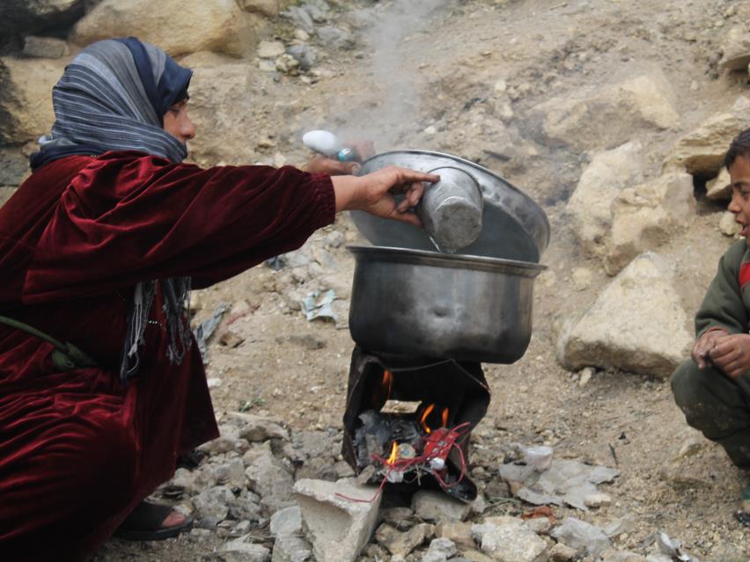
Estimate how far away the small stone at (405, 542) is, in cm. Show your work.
Endpoints: (375, 536), (431, 536)
Real size ≈ 20.6 cm
Size in pixels = 431 - 375 = 56 px
Focal length ≈ 810 px
Depth = focal length · real size / size in pixels = 810 · 20.6 / 56 = 298.0 cm
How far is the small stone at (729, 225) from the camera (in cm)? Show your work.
Endpoints: (723, 213), (736, 236)
Real size ≈ 15.6 cm
Size in pixels = √((736 - 723)² + (236 - 213)²) = 26 px
Depth = focal length · real size / size in pixels = 810 · 15.6 / 26 = 486.0 cm
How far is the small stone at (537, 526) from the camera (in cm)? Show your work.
Endpoints: (527, 525), (552, 523)
Real size ≈ 9.1 cm
Size in pixels = √((552 - 527)² + (525 - 523)²) = 25 px
Depth = focal length · real size / size in pixels = 810 · 9.1 / 25 = 294.8 cm
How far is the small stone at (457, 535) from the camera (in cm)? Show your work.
Endpoints: (435, 532), (473, 534)
Real size ≈ 14.0 cm
Size in pixels = √((473 - 435)² + (534 - 532)²) = 38 px
Depth = focal length · real size / size in pixels = 810 · 14.0 / 38 = 298.4 cm
